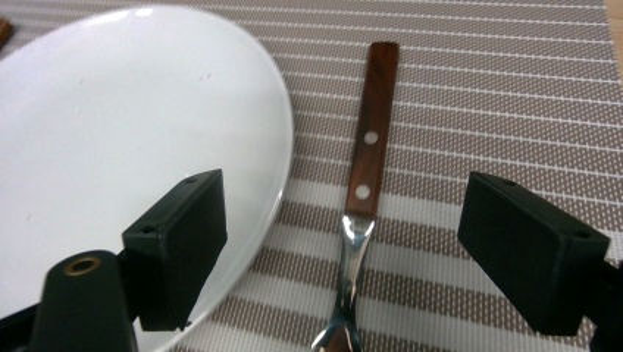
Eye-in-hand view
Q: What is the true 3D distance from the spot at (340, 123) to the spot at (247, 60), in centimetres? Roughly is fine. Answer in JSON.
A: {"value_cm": 6}
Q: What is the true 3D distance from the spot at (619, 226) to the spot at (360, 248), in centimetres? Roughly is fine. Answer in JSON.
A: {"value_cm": 10}
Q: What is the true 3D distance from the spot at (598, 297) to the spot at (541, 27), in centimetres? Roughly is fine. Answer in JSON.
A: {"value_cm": 16}
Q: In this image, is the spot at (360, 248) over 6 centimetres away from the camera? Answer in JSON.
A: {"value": true}
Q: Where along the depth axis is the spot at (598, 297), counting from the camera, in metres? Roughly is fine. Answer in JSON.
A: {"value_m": 0.06}
